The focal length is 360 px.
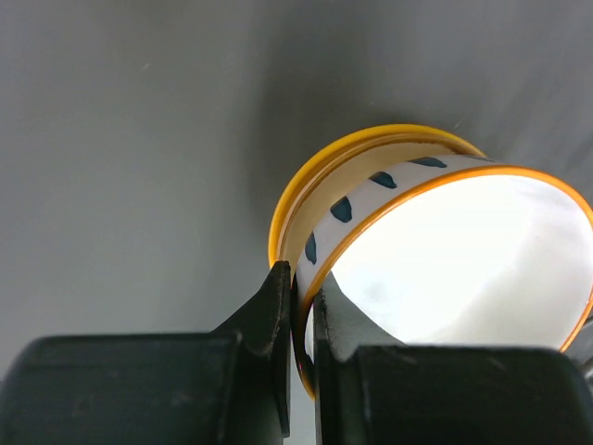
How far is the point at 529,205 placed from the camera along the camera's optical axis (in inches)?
5.14

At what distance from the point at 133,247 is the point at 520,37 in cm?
26.5

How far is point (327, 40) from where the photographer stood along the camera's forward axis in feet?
0.657

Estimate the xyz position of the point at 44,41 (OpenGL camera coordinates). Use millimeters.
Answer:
(-147, 104, -204)

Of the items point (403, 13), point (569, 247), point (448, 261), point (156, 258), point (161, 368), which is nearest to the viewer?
point (161, 368)

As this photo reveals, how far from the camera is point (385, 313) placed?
0.526 ft

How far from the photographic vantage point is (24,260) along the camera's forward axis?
246 mm

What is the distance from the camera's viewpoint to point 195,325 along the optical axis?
25.7 cm

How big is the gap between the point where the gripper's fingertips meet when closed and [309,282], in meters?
0.044

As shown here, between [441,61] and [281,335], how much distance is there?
0.601 feet

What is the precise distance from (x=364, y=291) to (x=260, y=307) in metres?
0.072

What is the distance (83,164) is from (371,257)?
18.8 cm

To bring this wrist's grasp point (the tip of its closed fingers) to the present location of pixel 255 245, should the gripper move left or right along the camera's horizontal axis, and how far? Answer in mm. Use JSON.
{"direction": "left", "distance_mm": 31}

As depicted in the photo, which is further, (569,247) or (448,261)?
(448,261)

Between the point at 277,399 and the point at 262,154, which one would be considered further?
the point at 262,154

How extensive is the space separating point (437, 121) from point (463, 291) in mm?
104

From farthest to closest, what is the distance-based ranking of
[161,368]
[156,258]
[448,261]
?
1. [156,258]
2. [448,261]
3. [161,368]

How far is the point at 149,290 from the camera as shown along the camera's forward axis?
0.821ft

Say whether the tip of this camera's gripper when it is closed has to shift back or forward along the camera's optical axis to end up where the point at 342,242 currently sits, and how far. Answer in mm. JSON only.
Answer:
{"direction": "back", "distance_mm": 51}

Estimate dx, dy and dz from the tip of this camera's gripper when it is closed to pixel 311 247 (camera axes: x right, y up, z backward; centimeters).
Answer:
(0.2, 1.1, 3.5)

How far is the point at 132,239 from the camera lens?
239mm

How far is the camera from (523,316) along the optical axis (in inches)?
5.80

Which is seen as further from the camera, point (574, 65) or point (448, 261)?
point (574, 65)

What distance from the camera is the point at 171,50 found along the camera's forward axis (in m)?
0.204

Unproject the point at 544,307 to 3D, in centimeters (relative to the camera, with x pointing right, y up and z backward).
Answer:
(9.7, -3.3, -14.2)

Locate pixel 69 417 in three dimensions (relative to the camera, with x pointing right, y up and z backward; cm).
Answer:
(-1.9, -1.6, -3.0)

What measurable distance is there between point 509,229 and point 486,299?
3.4 centimetres
